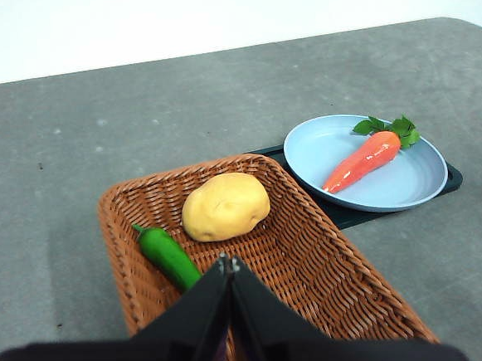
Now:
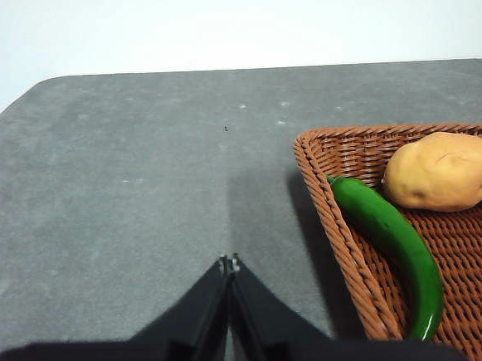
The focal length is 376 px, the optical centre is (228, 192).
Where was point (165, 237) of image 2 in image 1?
out of view
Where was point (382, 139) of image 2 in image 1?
[179, 181]
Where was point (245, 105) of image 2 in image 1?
[60, 129]
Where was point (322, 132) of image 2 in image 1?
[125, 186]
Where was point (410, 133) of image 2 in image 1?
[201, 172]
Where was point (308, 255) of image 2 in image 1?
hidden
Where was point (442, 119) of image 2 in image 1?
[243, 122]
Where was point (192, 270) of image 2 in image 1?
hidden
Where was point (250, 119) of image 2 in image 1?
[67, 149]
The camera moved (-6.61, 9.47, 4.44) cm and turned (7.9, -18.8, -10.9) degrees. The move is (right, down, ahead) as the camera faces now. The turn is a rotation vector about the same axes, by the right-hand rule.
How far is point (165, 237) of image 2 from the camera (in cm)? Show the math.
In image 1: out of view, so can't triangulate
Estimated depth ≈ 32.3 cm
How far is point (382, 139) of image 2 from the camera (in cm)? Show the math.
In image 1: (179, 181)
Lens distortion: small
With the camera's turn undone = (179, 181) rotated by (-7.9, 18.8, 10.9) degrees = (301, 236)
Parallax in y = 236 - 139 = 97 px
Pixels from centre = 236 - 192 = 44 px
Depth = (focal length · move down - pixels from centre · move ahead) / parallax = (376 · 9.47 - 44 · 4.44) / 97 = (3560.72 - 195.36) / 97 = 3365.36 / 97 = 34.7 cm
